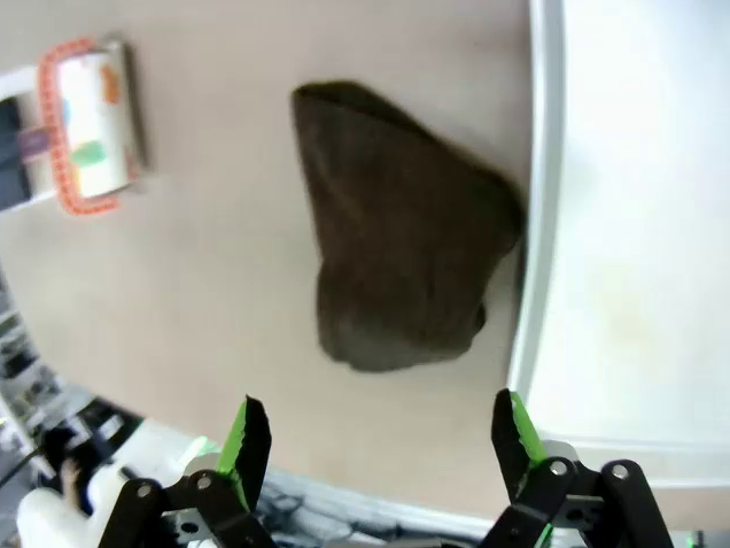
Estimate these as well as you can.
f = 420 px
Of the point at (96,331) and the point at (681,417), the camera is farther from the point at (96,331).
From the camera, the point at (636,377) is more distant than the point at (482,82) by 4 centimetres.
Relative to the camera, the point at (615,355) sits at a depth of 23 centimetres.
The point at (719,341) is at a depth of 20 centimetres.
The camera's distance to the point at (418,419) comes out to 31 centimetres.
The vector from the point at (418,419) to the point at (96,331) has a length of 40 centimetres.
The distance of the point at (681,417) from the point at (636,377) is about 6 centimetres.
